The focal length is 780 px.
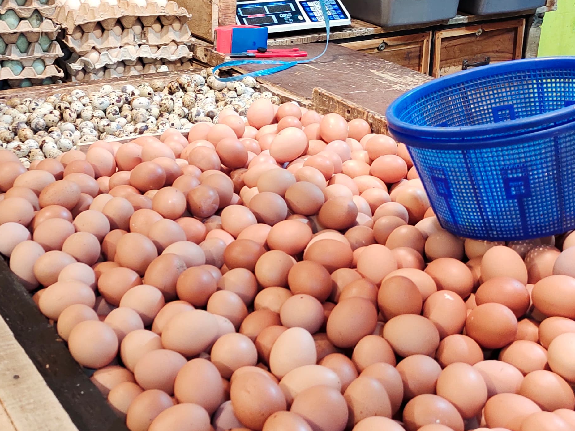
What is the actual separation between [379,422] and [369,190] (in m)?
0.77

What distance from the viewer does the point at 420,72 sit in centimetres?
361

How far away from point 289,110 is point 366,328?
1.10m

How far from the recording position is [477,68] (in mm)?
1920

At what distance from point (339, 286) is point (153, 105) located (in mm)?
1348

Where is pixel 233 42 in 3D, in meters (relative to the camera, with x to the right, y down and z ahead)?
(-0.22, -0.71, 3.14)

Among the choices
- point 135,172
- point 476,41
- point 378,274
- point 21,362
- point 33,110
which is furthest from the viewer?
point 476,41

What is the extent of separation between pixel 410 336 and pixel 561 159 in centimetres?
42

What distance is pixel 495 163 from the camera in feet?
4.70

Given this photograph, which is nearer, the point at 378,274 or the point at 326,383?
the point at 326,383

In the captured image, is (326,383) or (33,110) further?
(33,110)

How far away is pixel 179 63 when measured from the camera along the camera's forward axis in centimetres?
319

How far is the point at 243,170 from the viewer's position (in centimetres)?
203

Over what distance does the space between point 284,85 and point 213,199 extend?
4.06 feet

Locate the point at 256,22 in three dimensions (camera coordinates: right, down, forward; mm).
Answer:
(-132, -840, 3346)

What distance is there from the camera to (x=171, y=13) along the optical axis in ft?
9.78

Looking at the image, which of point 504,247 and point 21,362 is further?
point 504,247

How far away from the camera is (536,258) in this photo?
5.15 ft

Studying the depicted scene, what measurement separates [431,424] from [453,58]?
3.17m

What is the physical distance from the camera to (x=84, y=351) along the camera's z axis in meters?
1.30

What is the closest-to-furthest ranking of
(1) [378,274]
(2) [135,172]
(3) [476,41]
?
(1) [378,274], (2) [135,172], (3) [476,41]

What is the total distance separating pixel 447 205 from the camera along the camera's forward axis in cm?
158

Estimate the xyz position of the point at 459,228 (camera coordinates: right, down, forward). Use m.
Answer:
(0.33, 0.02, 1.60)
